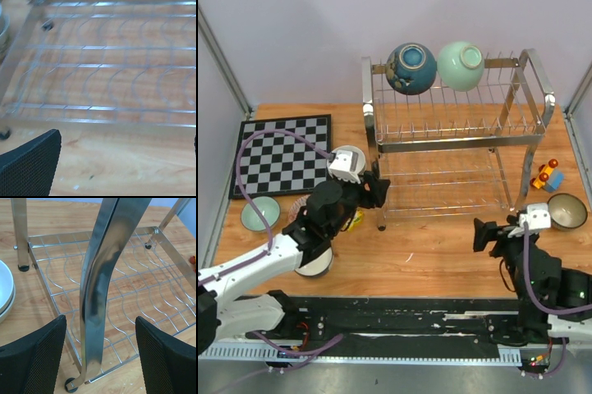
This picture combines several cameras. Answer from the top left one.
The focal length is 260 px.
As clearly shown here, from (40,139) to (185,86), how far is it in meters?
0.35

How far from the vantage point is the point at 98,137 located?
41.6cm

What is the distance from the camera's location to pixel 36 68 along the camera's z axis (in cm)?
53.3

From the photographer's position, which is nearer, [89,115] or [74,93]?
[89,115]

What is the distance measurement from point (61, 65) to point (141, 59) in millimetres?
154

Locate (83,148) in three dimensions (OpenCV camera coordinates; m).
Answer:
(-0.020, 0.078, 0.411)

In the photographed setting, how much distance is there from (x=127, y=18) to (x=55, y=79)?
205mm

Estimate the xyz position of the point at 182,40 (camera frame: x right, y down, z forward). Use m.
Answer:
(0.164, -0.111, 0.495)

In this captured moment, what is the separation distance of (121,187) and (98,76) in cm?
20.7

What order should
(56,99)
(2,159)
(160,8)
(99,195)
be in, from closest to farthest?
1. (2,159)
2. (99,195)
3. (56,99)
4. (160,8)

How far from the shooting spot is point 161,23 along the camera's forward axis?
534mm

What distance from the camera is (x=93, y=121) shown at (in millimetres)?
424

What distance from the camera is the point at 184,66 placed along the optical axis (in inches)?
17.95

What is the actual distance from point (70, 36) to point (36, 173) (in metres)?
0.47

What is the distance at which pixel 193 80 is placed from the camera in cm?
43.7

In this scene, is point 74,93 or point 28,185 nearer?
point 28,185

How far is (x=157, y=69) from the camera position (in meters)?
0.47

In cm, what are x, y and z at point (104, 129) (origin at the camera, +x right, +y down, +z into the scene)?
(1.2, 5.1, 42.2)

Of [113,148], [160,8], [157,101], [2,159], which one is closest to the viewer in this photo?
[2,159]

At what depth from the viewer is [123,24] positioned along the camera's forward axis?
55.5cm

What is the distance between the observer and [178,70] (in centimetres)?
45.6

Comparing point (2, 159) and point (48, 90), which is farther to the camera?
point (48, 90)

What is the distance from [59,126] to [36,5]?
248mm
